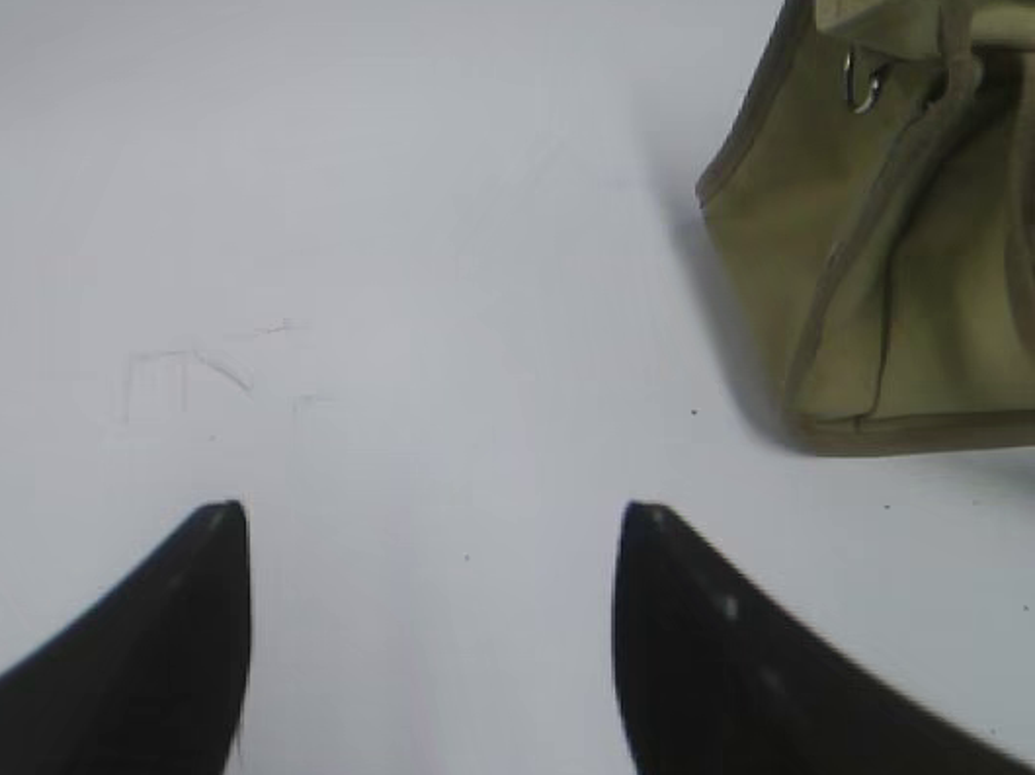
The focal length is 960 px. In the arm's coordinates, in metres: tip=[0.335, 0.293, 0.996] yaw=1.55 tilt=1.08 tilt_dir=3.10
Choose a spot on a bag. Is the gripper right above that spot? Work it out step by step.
Bag: pixel (899, 231)
Going straight down, the gripper lands: below the picture
Error right in the picture ≈ 0.181 m
Error up in the picture ≈ 0.206 m
Picture right, in the arm's axes = (cos(yaw), sin(yaw)) = (cos(1.55), sin(1.55)) = (0.021, 1.000)
Picture up, in the arm's axes = (-sin(yaw), cos(yaw)) = (-1.000, 0.021)
Move = error right · picture right + error up · picture up = 0.181 · (0.021, 1.000) + 0.206 · (-1.000, 0.021) = (-0.202, 0.185) m
New position = tip + move = (0.335, 0.293) + (-0.202, 0.185) = (0.133, 0.478) m
Length of the move = √((-0.202)² + 0.185²) = 0.274 m
Lined up (within 0.02 m)? 0.274 ≥ 0.02, so no
